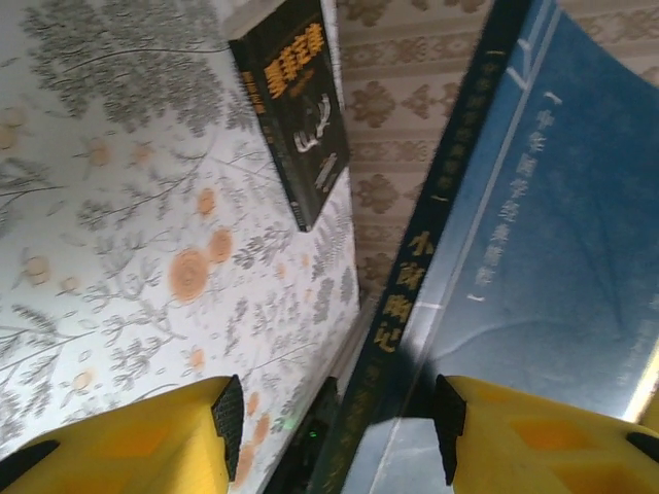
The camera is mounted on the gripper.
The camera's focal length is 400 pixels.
In camera coordinates, the spot at pixel (119, 87) has a depth of 23 centimeters.
The scene depth at the spot at pixel (625, 277) is 11 centimeters.
Measured from the camera, the spot at pixel (62, 84) is 20 centimeters away.
The distance of the spot at pixel (118, 112) from the spot at pixel (345, 212) is about 39 centimeters.
As the crow flies, the spot at pixel (79, 326) to the spot at pixel (625, 277) is 25 centimeters.
A straight line from the spot at pixel (62, 84) to the spot at pixel (173, 53) would be 9 centimeters long.
